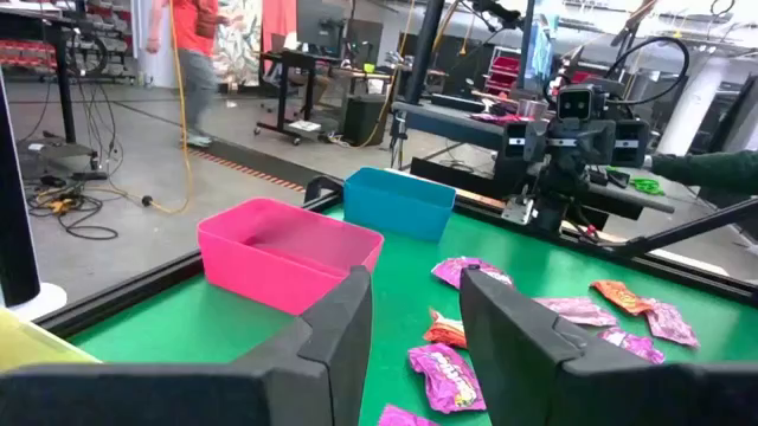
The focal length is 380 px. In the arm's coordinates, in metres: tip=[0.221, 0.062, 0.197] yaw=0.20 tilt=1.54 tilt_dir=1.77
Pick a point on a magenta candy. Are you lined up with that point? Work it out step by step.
Magenta candy: pixel (454, 392)
Going straight down, the gripper lands: below the image
Error right in the image ≈ 0.090 m
Error up in the image ≈ 0.159 m
Image right, in the arm's axes = (cos(yaw), sin(yaw)) = (cos(0.20), sin(0.20)) = (0.980, 0.199)
Image up, in the arm's axes = (-sin(yaw), cos(yaw)) = (-0.199, 0.980)
Move = error right × image right + error up × image up = 0.090 × (0.980, 0.199) + 0.159 × (-0.199, 0.980) = (0.057, 0.174) m
New position = tip + move = (0.221, 0.062) + (0.057, 0.174) = (0.278, 0.236) m
Distance to move = √(0.057² + 0.174²) = 0.183 m
Lined up (within 0.02 m)? 0.183 ≥ 0.02, so no
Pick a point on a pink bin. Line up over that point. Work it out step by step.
Pink bin: pixel (264, 266)
Going straight down, the gripper lands: below the image
Error right in the image ≈ -0.103 m
Error up in the image ≈ 0.246 m
Image right, in the arm's axes = (cos(yaw), sin(yaw)) = (cos(0.20), sin(0.20)) = (0.980, 0.199)
Image up, in the arm's axes = (-sin(yaw), cos(yaw)) = (-0.199, 0.980)
Move = error right × image right + error up × image up = -0.103 × (0.980, 0.199) + 0.246 × (-0.199, 0.980) = (-0.150, 0.221) m
New position = tip + move = (0.221, 0.062) + (-0.150, 0.221) = (0.071, 0.283) m
Distance to move = √((-0.150)² + 0.221²) = 0.267 m
Lined up before moving (within 0.02 m)? 0.267 ≥ 0.02, so no
